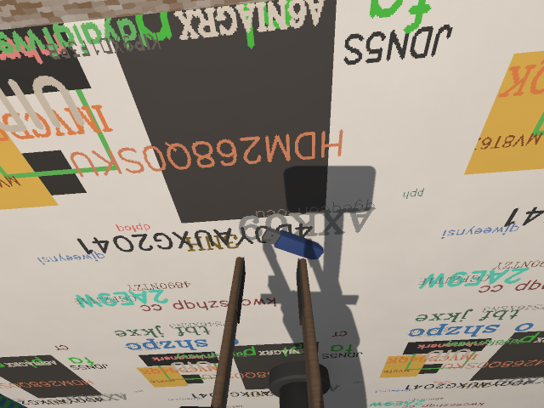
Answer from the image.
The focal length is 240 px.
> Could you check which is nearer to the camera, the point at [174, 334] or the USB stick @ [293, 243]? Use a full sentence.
Between the point at [174, 334] and the USB stick @ [293, 243], the one closer to the camera is the USB stick @ [293, 243].
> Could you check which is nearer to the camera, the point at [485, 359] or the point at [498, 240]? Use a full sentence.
Between the point at [485, 359] and the point at [498, 240], the one closer to the camera is the point at [498, 240].
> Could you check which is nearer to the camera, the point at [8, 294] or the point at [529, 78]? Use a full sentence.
Between the point at [8, 294] and the point at [529, 78], the one closer to the camera is the point at [529, 78].
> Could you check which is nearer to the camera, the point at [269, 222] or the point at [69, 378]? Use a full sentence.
Between the point at [269, 222] and the point at [69, 378], the one closer to the camera is the point at [269, 222].
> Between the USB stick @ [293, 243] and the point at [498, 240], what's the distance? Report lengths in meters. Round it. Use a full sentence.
The distance separating the USB stick @ [293, 243] and the point at [498, 240] is roughly 0.18 m.
